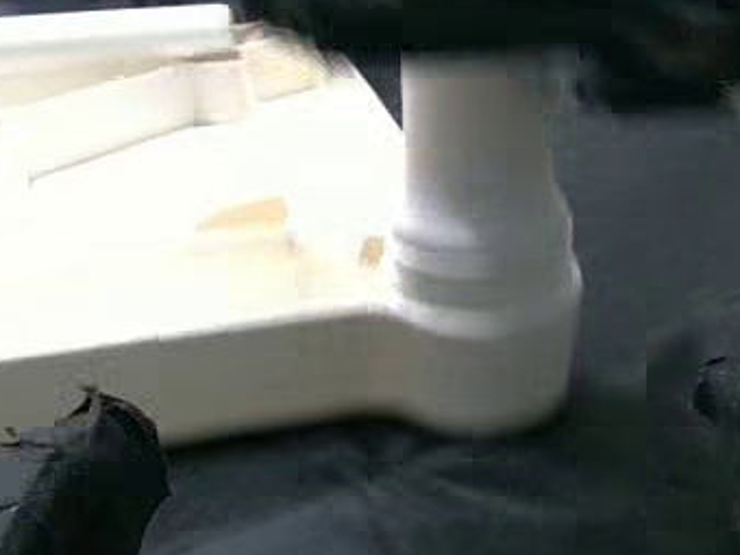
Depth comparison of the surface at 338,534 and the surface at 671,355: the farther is the surface at 671,355.
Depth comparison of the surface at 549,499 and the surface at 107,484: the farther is the surface at 549,499.
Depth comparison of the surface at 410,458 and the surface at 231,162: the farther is the surface at 231,162.
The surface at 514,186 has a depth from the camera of 21.9 centimeters.
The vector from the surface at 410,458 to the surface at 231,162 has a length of 21.8 centimeters.
